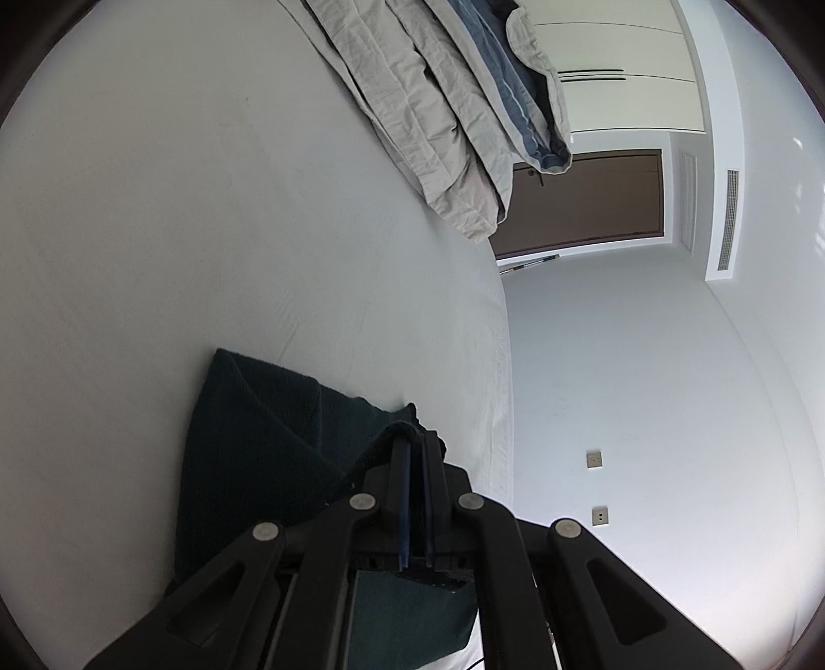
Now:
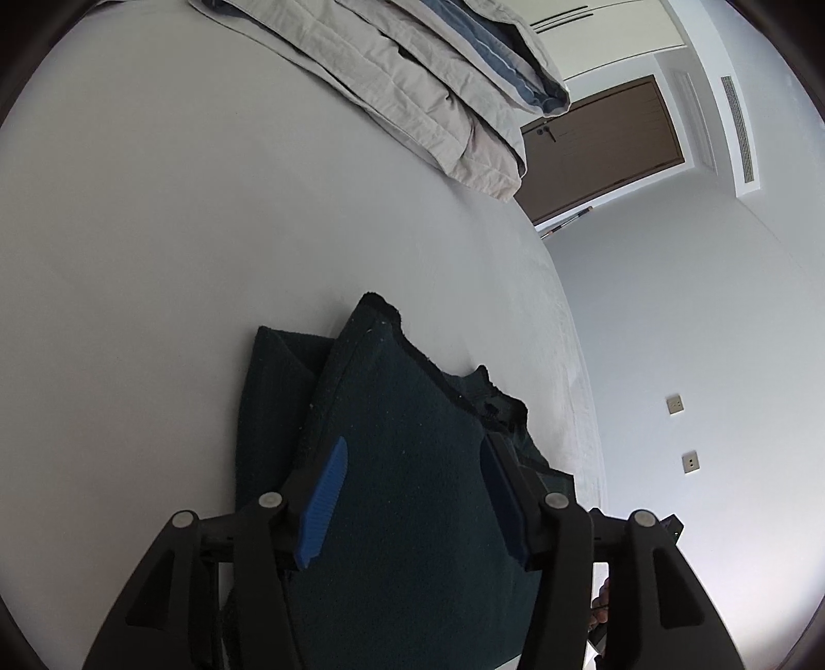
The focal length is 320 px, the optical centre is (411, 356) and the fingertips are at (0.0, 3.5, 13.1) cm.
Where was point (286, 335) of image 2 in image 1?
[240, 359]
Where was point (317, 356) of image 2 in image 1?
[265, 383]
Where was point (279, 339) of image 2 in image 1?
[233, 363]
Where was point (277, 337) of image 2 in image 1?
[231, 361]
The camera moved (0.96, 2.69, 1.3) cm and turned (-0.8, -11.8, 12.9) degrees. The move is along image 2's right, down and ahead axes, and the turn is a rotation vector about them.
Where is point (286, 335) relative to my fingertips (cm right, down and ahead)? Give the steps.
Match in image 1: (240, 359)
Lens distortion: too large to triangulate
Estimated depth ≈ 15.6 cm
Right of the camera ≈ -6.5 cm
Down from the camera ≈ -1.1 cm
From the fingertips = (right, down, depth) − fingertips = (-6.5, -1.1, 15.6) − (0.0, 3.5, 13.1) = (-6.5, -4.6, 2.5) cm
Is that point where the fingertips would close? no
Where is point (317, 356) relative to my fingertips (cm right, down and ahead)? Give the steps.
Match in image 1: (265, 383)
Lens distortion: too large to triangulate
Estimated depth ≈ 16.9 cm
Right of the camera = (x − centre x) × depth ÷ focal length = (317 − 411) × 16.9 ÷ 320 = -5.0 cm
Down from the camera = (y − centre y) × depth ÷ focal length = (356 − 356) × 16.9 ÷ 320 = 0.0 cm
From the fingertips = (right, down, depth) − fingertips = (-5.0, 0.0, 16.9) − (0.0, 3.5, 13.1) = (-5.0, -3.5, 3.8) cm
Is that point where the fingertips would close? no
